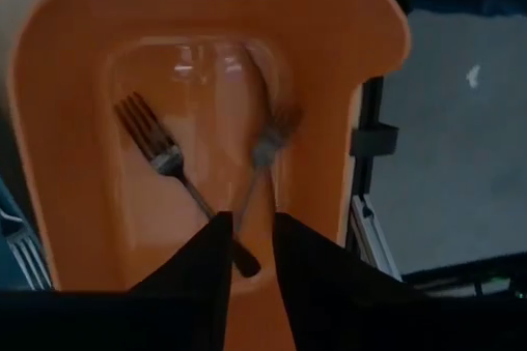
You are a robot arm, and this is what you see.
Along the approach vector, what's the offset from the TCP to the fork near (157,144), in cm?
~16 centimeters
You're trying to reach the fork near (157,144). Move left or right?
left
